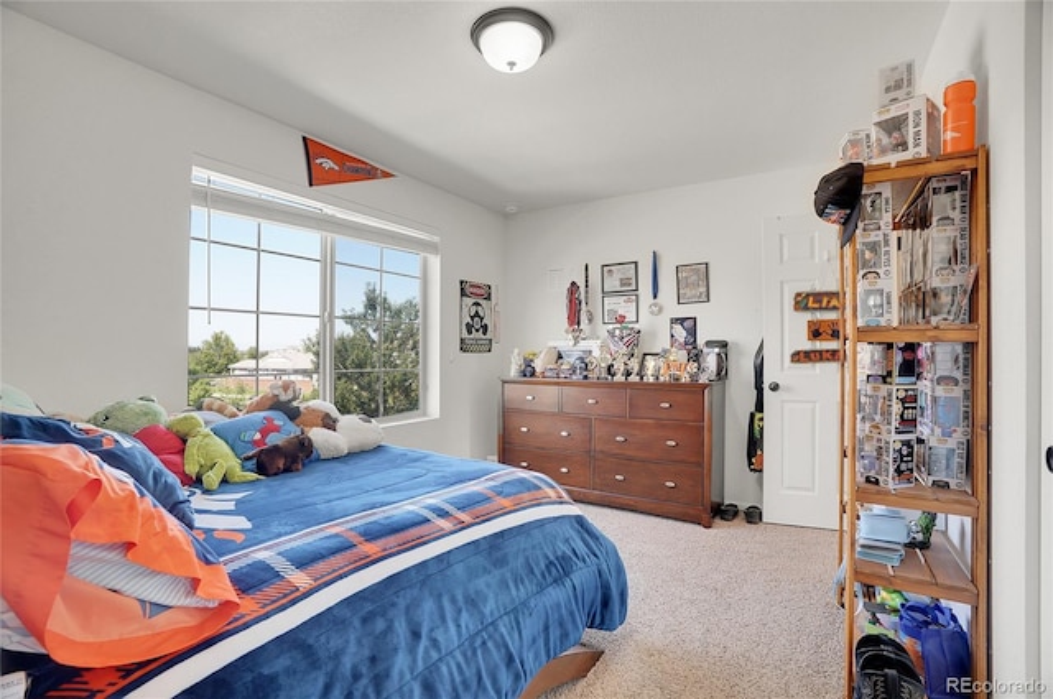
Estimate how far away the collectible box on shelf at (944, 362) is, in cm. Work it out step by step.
Opposite edges: (918, 364), (971, 364)
Actual size ≈ 15.8 cm
Size in the image = 971 - 918 = 53 px
Focal length ≈ 500 px
Depth = focal length · actual size / size in the image = 500 · 15.8 / 53 = 149.1 cm
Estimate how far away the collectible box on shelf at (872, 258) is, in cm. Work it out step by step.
Opposite edges: (875, 231), (875, 279)
Actual size ≈ 14.9 cm
Size in the image = 279 - 231 = 48 px
Depth = focal length · actual size / size in the image = 500 · 14.9 / 48 = 155.2 cm
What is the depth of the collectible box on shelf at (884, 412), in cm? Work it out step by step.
Opposite edges: (856, 409), (918, 409)
Actual size ≈ 19.4 cm
Size in the image = 918 - 856 = 62 px
Depth = focal length · actual size / size in the image = 500 · 19.4 / 62 = 156.5 cm
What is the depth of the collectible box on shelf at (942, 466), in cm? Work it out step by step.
Opposite edges: (915, 463), (969, 464)
Actual size ≈ 16.0 cm
Size in the image = √((969 - 915)² + (464 - 463)²) = 54 px
Depth = focal length · actual size / size in the image = 500 · 16.0 / 54 = 148.1 cm
